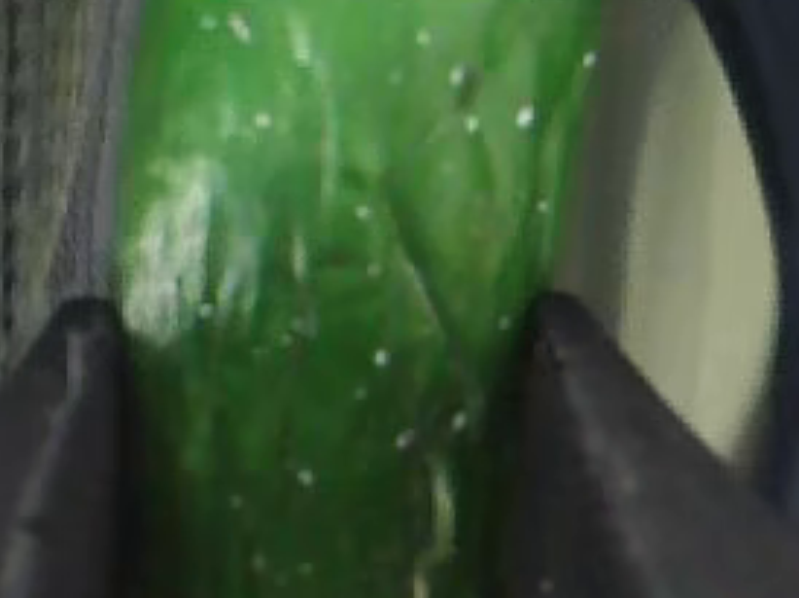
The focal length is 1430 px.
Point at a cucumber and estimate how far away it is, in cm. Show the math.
Pixel: (368, 24)
Edges: (125, 152), (563, 191)
Size in the image = √((563 − 125)² + (191 − 152)²) = 440 px
Real size ≈ 3.3 cm
Distance from the camera = focal length × real size ÷ size in the image = 1430 × 3.3 ÷ 440 = 10.7 cm
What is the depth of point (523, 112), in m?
0.103
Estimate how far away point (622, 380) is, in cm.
10.1
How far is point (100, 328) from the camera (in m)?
0.113
